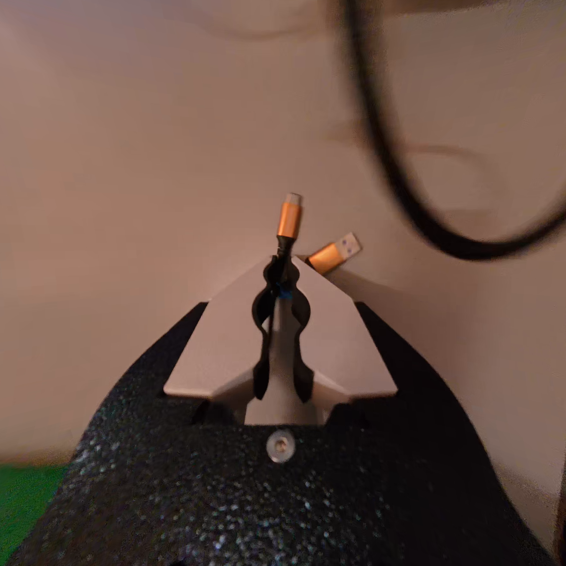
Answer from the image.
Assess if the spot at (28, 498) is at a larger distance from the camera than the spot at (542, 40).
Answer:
yes
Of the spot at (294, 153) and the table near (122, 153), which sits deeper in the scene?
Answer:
Given the spot at (294, 153) and the table near (122, 153), the farther one from the lens is the table near (122, 153).
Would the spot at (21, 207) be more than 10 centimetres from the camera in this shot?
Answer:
yes
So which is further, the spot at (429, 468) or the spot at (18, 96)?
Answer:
Of the two, the spot at (429, 468) and the spot at (18, 96), the farther is the spot at (18, 96).
